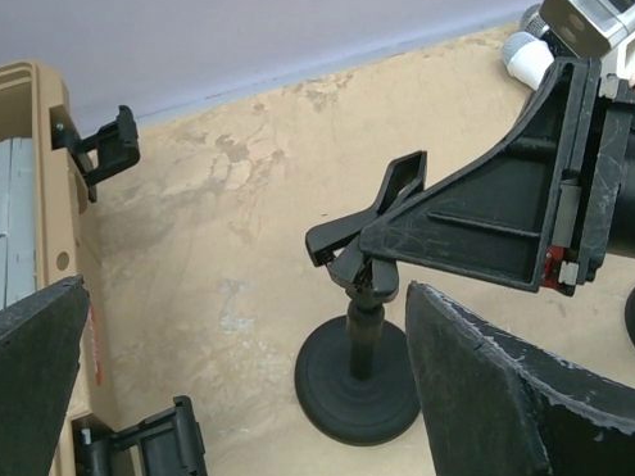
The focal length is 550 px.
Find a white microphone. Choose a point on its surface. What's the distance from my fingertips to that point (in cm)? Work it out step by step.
Where the fingertips would meet: at (246, 292), depth ≈ 14.8 cm
White microphone: at (526, 54), depth ≈ 62.4 cm
Ahead = object depth - fingertip depth = 62.4 - 14.8 = 47.6 cm
Right of the fingertips ≈ 29.3 cm
Down from the fingertips ≈ -19.1 cm
Distance = sqrt(ahead^2 + right^2 + down^2) = sqrt(47.6^2 + 29.3^2 + (-19.1)^2) = 59.1 cm
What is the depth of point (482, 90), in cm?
65.0
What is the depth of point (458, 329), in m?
0.11
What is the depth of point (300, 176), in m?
0.60
